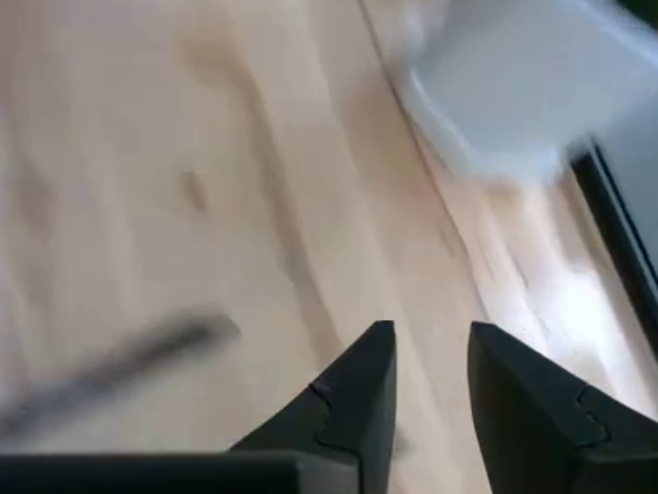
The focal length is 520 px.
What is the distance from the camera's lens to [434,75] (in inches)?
11.91

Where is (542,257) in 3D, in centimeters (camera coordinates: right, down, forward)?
(14.2, 0.7, 33.1)

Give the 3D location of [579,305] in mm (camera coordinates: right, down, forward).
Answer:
(167, 39, 327)

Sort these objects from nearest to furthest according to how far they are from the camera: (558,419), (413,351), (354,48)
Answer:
1. (558,419)
2. (413,351)
3. (354,48)

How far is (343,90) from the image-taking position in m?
0.322

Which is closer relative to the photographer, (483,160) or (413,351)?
(413,351)

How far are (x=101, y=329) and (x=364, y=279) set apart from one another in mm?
125

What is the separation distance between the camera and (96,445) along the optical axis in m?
0.208

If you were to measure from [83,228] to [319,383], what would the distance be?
19.4 centimetres

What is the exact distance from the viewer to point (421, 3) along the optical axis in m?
0.381

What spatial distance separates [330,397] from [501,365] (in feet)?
0.094

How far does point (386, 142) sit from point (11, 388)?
22.3 cm

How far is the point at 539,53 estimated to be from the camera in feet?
0.775

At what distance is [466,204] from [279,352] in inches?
6.09

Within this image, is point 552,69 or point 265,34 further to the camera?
point 265,34

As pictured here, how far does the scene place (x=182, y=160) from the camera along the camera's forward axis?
0.267m

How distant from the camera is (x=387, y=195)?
11.98 inches

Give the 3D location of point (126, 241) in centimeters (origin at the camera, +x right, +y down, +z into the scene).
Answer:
(-8.9, -0.2, 24.3)

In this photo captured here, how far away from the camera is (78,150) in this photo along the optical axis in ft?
0.822

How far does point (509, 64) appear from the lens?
252 millimetres

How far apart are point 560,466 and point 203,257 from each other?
212 millimetres

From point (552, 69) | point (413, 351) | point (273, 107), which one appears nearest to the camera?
point (552, 69)

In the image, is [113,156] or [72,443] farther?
[113,156]
